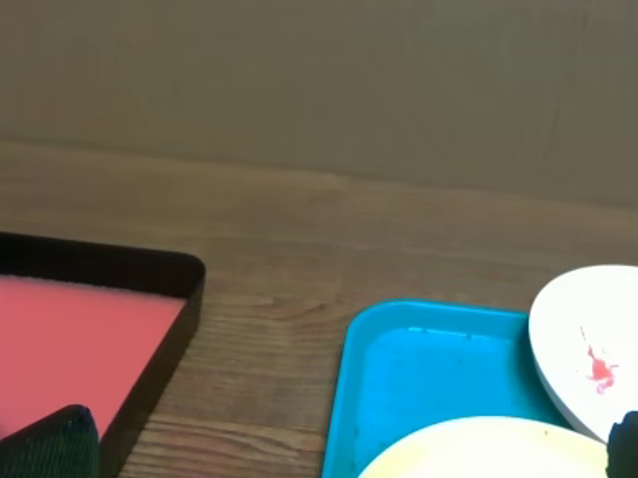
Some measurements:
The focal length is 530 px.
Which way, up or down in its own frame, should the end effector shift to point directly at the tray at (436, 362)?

down

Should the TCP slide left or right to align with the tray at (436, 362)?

right

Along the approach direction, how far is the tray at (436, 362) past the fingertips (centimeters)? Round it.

approx. 21 centimeters

